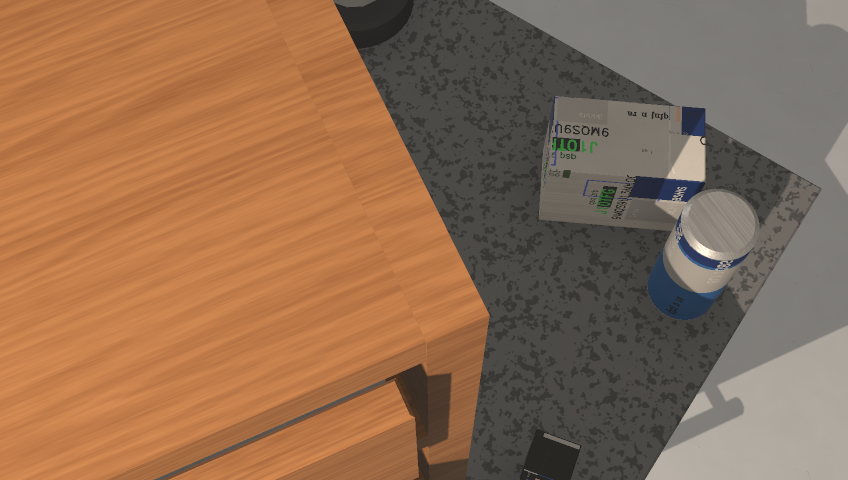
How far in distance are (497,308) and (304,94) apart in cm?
57.2

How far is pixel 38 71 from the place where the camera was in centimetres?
30.7

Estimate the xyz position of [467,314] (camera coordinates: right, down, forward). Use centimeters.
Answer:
(1.1, 1.9, 27.8)

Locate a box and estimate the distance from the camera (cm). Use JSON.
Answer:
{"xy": [621, 162], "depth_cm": 80.5}

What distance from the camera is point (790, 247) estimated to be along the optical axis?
1572 millimetres

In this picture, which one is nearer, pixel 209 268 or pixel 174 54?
pixel 209 268

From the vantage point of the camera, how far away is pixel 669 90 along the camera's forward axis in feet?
5.487

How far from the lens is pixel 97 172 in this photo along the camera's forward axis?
0.294 meters

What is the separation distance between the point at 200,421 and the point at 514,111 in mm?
689

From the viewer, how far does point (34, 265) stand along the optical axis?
0.933 feet

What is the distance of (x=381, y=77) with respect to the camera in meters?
0.941

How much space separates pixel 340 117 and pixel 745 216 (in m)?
0.503

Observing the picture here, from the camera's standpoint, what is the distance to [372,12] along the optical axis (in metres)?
0.925

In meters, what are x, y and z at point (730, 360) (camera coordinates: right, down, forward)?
(0.421, 0.165, 1.508)

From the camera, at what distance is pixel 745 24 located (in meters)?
1.717

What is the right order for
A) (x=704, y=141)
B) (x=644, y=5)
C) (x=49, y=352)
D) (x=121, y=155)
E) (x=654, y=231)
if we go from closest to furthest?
1. (x=49, y=352)
2. (x=121, y=155)
3. (x=704, y=141)
4. (x=654, y=231)
5. (x=644, y=5)

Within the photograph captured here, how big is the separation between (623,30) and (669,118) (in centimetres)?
93.5
